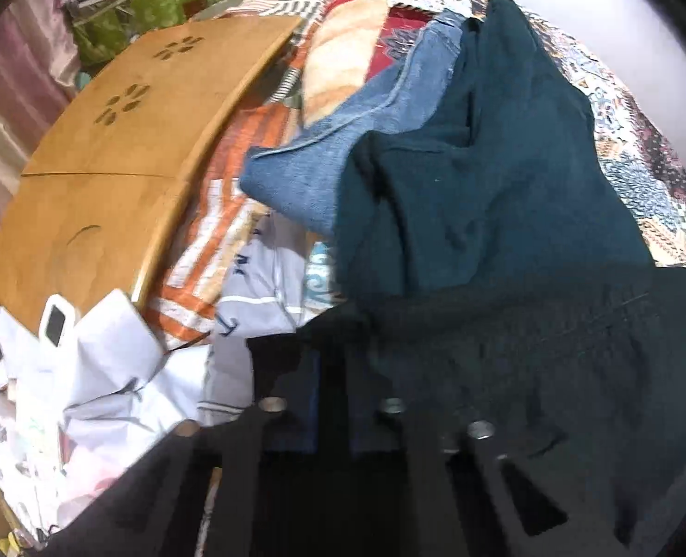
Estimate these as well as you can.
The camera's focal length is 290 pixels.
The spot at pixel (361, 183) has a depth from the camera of 11.8 cm.
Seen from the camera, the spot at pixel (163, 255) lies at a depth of 17.9 cm.
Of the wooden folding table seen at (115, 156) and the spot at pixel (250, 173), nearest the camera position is the spot at pixel (250, 173).
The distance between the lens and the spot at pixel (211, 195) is 21.6 cm.
